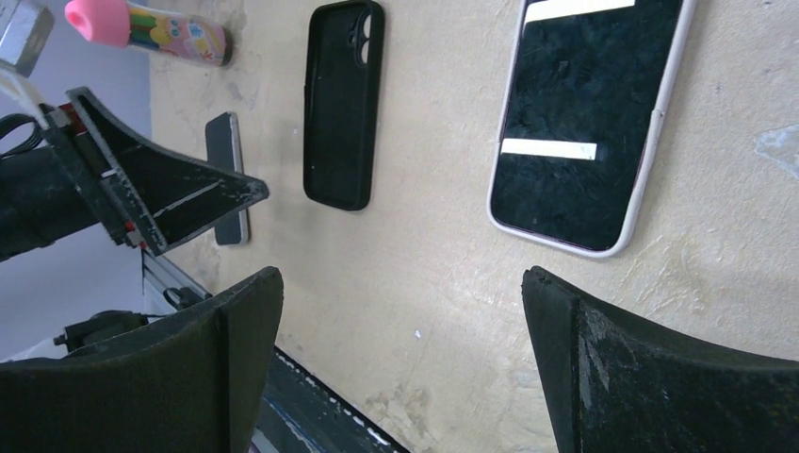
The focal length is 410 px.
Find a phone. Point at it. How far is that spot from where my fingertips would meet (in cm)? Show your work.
Where the fingertips would meet: pixel (402, 275), depth ≈ 15.0 cm
Phone: pixel (590, 124), depth ≈ 18.8 cm
Ahead = object depth − fingertip depth = 18.8 − 15.0 = 3.8 cm
Right of the fingertips ≈ 8.6 cm
Down from the fingertips ≈ -6.6 cm
Total distance = √(ahead² + right² + down²) = √(3.8² + 8.6² + (-6.6)²) = 11.5 cm
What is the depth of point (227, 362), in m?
0.10
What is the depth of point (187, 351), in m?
0.08
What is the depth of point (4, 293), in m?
0.59
